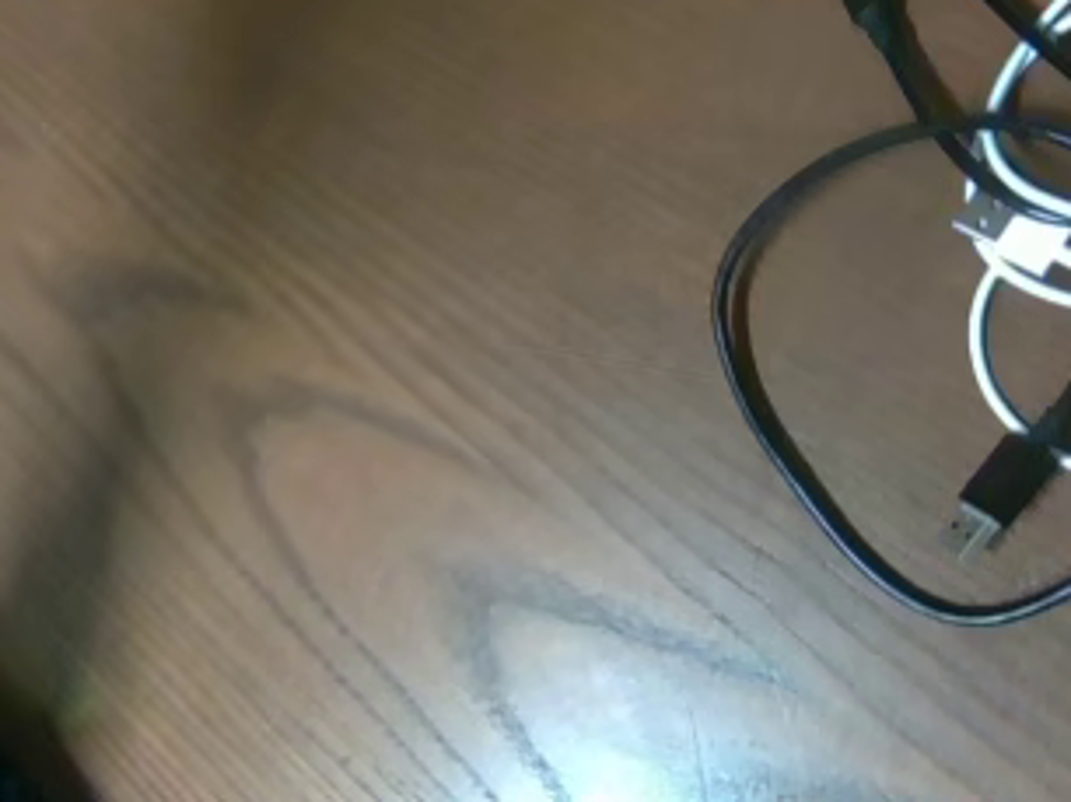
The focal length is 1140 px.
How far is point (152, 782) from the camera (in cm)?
41.5
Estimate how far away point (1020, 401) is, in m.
0.286
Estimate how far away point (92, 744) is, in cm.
43.0
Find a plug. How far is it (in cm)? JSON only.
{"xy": [1016, 474], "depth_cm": 28.2}
